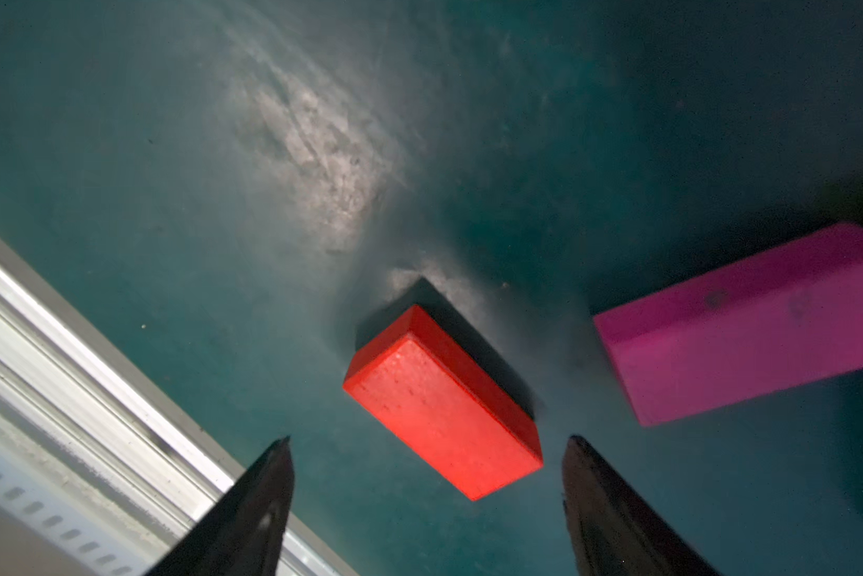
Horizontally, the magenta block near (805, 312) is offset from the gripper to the right.
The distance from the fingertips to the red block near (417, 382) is 2 cm.
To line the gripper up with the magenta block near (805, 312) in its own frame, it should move 9 cm right and 4 cm up.
